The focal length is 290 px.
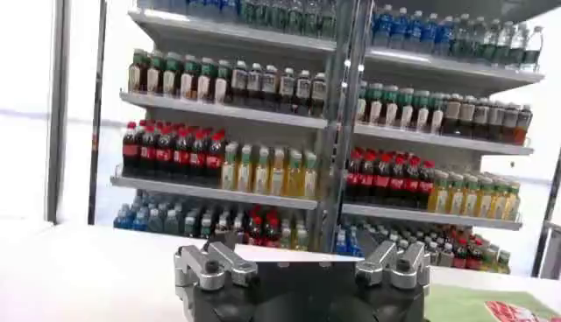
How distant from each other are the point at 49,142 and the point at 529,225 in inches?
130.30

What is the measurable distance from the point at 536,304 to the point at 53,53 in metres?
2.375

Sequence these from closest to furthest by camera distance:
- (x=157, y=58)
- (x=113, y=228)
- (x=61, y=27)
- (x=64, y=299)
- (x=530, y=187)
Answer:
(x=64, y=299), (x=113, y=228), (x=157, y=58), (x=61, y=27), (x=530, y=187)

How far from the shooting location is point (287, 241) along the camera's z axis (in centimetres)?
130.0

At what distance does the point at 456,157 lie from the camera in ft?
5.518

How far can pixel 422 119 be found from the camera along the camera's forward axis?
1.331m

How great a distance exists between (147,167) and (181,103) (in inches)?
12.46

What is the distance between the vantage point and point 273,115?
1.261m

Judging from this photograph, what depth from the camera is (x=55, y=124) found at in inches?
70.45

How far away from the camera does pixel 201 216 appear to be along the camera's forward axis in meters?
1.378

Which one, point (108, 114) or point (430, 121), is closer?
point (430, 121)

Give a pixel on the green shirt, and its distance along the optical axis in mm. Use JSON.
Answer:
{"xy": [465, 304], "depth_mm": 396}

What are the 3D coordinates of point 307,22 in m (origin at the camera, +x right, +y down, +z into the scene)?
(0.116, -0.639, 1.289)

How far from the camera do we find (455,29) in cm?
133.4

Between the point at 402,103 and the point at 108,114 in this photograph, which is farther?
the point at 108,114

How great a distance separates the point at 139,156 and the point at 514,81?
70.29 inches

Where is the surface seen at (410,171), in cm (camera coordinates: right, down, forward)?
(59.9, 3.3, 133.5)

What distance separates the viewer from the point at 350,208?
4.244ft
